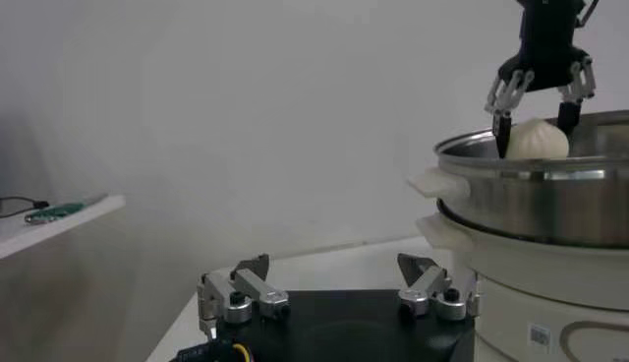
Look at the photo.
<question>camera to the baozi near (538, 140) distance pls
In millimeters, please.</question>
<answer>About 399 mm.</answer>
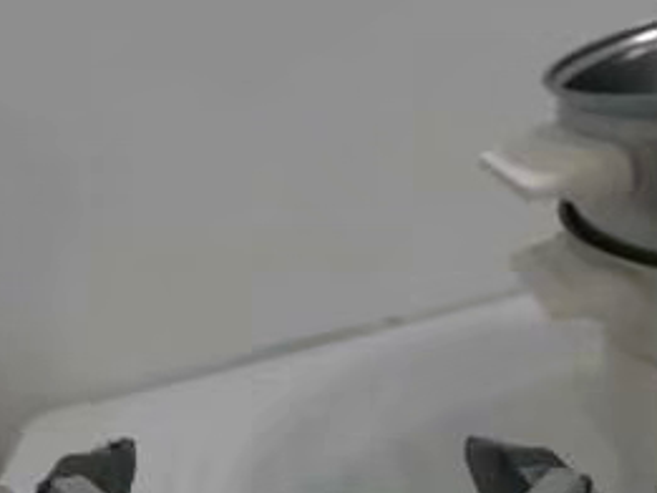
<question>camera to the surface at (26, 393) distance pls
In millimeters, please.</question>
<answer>About 766 mm.</answer>
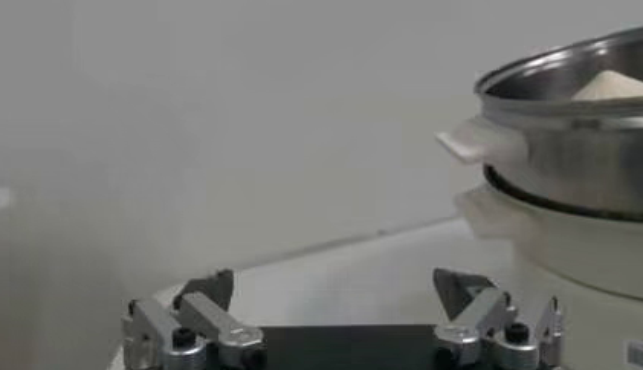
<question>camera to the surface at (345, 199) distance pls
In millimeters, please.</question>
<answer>About 728 mm.</answer>
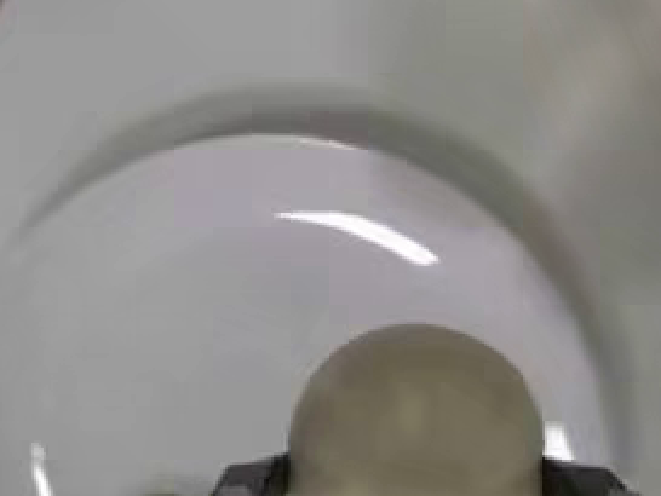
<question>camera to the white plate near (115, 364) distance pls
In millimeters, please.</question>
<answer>About 392 mm.</answer>
